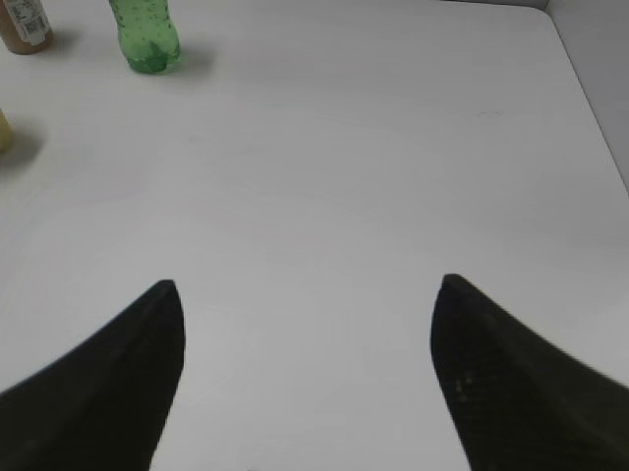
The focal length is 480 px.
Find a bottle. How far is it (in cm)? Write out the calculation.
Position in the image: (147, 33)
Opposite edges: (119, 40), (174, 27)
Apparent size = sqrt((174 - 119)^2 + (40 - 27)^2) = 57 px
Actual size ≈ 5.5 cm
Distance = focal length * actual size / apparent size = 480 * 5.5 / 57 = 46.3 cm
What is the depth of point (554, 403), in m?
0.07
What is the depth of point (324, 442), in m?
0.30
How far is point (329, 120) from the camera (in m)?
0.48
